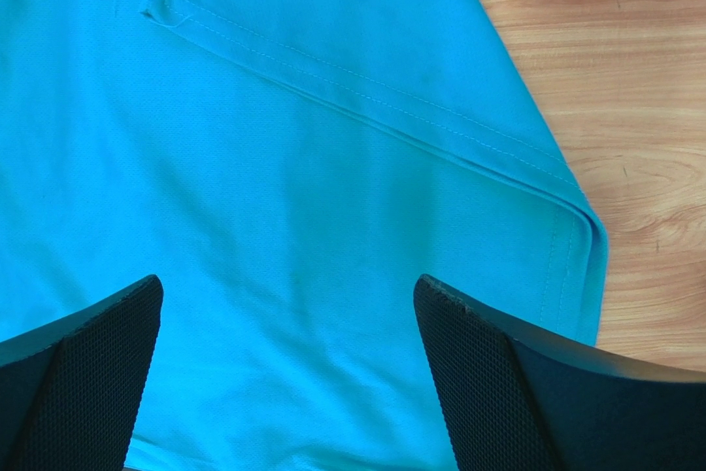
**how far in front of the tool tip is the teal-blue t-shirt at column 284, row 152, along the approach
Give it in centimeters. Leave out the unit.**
9.7

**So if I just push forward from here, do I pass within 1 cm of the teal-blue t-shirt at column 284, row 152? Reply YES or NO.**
NO

